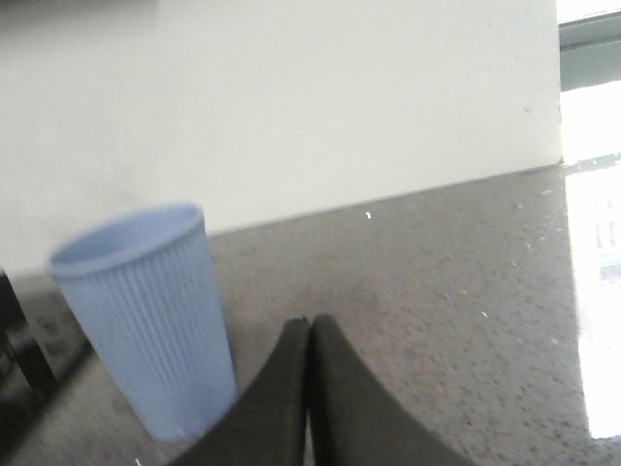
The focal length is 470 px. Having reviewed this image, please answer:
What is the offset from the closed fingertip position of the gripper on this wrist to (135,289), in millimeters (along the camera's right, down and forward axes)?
(-85, 0, 107)

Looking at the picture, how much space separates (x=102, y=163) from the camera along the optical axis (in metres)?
0.568

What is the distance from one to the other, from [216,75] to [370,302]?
32.8 centimetres

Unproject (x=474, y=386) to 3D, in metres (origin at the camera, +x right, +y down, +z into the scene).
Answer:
(0.081, 0.082, 0.241)

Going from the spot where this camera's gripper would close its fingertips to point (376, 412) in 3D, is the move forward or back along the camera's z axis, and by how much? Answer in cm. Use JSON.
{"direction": "back", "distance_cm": 4.4}

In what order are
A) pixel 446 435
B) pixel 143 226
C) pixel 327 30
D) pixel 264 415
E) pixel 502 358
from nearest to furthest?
pixel 264 415 < pixel 446 435 < pixel 502 358 < pixel 143 226 < pixel 327 30

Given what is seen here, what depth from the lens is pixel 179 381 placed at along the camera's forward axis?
24.8cm

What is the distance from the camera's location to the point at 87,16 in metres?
0.519

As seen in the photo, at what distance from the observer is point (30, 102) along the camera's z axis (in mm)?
549

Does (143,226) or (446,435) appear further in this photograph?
(143,226)

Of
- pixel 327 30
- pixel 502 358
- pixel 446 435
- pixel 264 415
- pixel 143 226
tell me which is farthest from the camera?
pixel 327 30

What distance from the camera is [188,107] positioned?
54.5 cm

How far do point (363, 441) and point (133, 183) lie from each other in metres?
0.562

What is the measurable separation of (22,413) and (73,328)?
10.5cm

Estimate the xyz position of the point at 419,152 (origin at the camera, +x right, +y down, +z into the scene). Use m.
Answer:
(0.123, -0.082, 0.555)

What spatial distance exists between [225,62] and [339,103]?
5.26 inches

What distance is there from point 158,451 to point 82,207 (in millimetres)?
413

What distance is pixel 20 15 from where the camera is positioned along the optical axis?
0.520 m

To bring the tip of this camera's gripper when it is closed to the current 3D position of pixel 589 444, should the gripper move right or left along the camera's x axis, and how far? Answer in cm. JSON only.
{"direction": "right", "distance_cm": 11.2}

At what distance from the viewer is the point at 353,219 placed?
1.690 ft

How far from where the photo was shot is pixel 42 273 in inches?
23.48

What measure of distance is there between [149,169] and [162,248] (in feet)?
1.220

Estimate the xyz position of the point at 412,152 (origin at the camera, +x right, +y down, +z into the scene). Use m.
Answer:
(0.115, -0.082, 0.556)

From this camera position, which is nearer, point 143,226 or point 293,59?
point 143,226

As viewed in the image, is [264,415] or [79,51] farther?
[79,51]

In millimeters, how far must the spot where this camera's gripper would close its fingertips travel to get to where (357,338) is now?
194

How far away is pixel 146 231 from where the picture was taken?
292 mm
